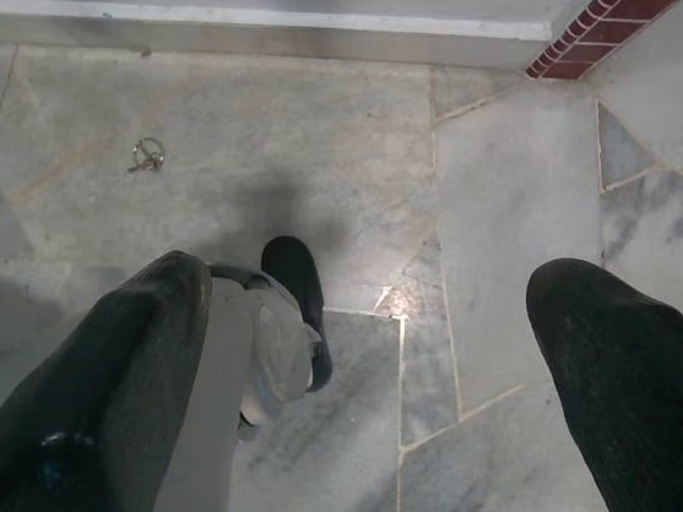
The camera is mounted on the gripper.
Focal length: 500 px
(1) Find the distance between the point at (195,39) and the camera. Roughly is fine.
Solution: 60 centimeters
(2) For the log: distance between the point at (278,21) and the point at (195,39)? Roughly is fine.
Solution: 12 centimeters
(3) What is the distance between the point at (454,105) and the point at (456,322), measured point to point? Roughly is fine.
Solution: 28 centimeters
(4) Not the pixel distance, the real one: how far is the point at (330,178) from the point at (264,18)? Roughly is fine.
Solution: 20 centimeters
